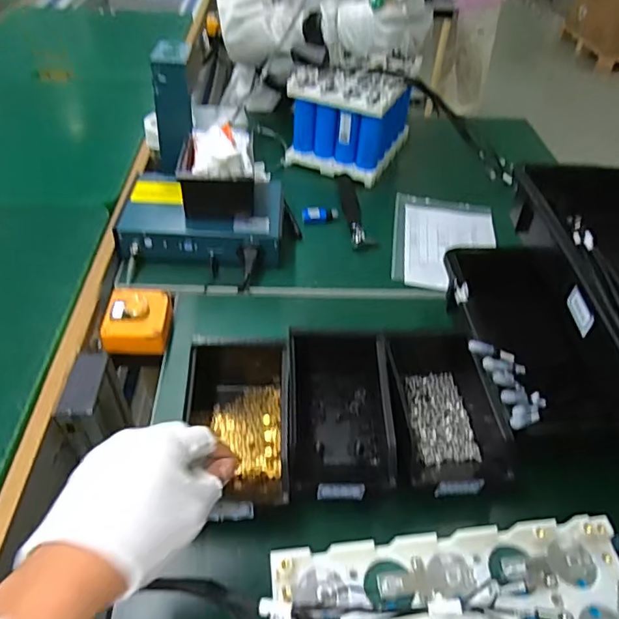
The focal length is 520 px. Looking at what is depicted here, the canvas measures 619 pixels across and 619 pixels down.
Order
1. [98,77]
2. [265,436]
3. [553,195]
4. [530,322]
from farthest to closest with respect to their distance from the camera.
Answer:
[98,77], [553,195], [530,322], [265,436]

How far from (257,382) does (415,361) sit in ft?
0.64

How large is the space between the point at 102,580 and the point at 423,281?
0.59 meters

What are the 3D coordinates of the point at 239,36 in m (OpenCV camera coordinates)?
(-0.125, -0.487, 0.923)

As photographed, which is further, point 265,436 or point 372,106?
point 372,106

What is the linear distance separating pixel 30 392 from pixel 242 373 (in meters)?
0.22

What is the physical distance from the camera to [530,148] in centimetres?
108.7

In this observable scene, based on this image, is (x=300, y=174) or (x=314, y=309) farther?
(x=300, y=174)

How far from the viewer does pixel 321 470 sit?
539mm

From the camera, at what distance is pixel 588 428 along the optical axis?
52.9cm

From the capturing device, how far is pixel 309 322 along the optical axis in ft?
2.24

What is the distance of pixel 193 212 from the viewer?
0.73 meters

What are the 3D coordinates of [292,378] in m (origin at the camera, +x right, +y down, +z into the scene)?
(-0.017, 0.070, 0.532)

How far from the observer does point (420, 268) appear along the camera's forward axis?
77.7cm

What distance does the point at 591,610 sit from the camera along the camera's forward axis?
0.33 meters

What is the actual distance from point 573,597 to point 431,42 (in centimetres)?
203.7

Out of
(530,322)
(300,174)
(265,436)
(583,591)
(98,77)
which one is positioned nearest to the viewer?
(583,591)

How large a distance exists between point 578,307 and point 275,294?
375mm

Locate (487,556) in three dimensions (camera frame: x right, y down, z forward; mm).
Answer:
(119, 165, 346)

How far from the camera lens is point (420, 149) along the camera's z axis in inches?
52.61

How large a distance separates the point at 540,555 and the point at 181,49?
2.618 feet

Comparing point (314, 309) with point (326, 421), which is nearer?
point (326, 421)

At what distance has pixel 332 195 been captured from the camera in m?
0.90
